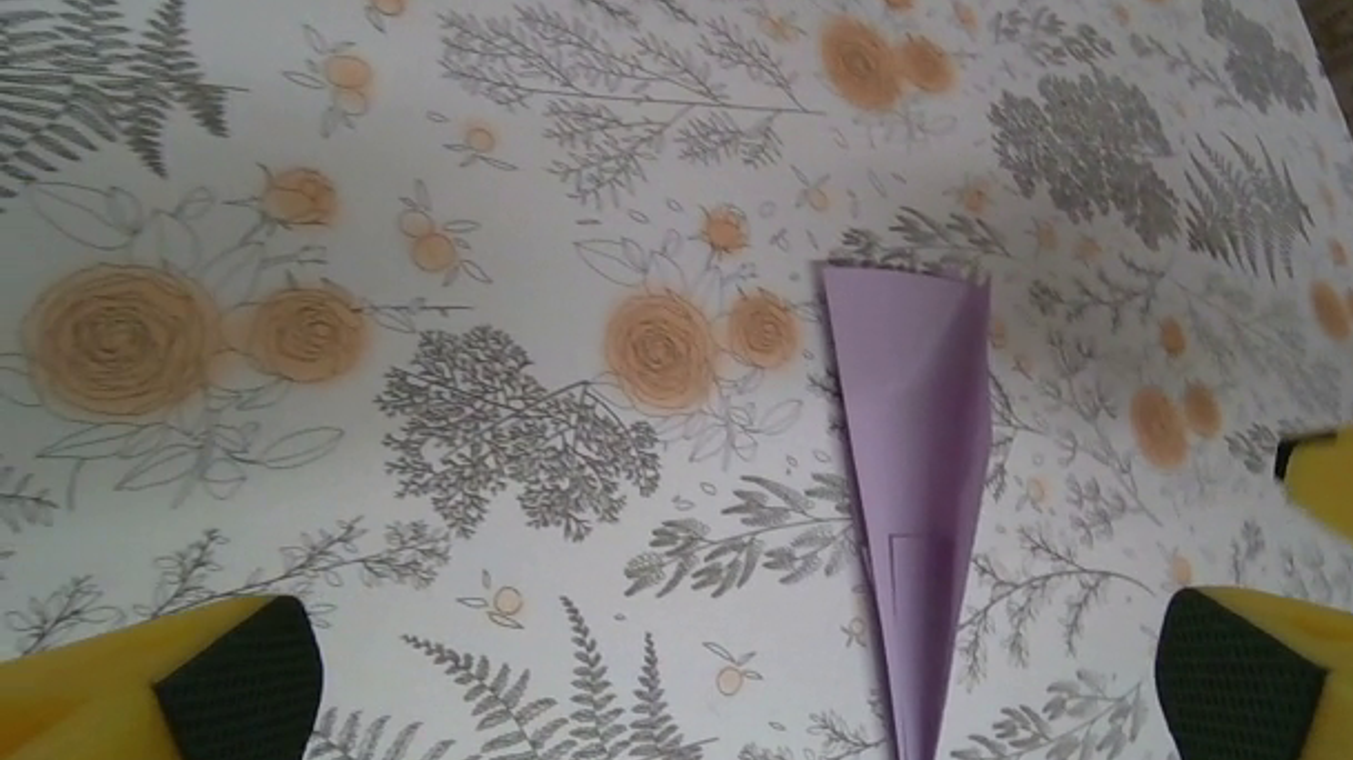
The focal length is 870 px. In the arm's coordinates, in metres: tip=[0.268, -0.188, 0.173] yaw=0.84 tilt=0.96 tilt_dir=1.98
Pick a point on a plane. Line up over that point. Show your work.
Plane: pixel (911, 492)
Going straight down, the gripper lands at: (415, 656)
Error right in the picture: about 0.170 m
Error up in the picture: about 0.057 m
Picture right, in the arm's axes = (cos(yaw), sin(yaw)) = (cos(0.84), sin(0.84)) = (0.667, 0.745)
Picture up, in the arm's axes = (-sin(yaw), cos(yaw)) = (-0.745, 0.667)
Move = error right * picture right + error up * picture up = 0.170 * (0.667, 0.745) + 0.057 * (-0.745, 0.667) = (0.071, 0.165) m
Goal = tip + move = (0.268, -0.188) + (0.071, 0.165) = (0.339, -0.023) m
Distance to move = sqrt(0.071^2 + 0.165^2) = 0.180 m
Already lined up (within 0.02 m)? 0.180 >= 0.02, so no
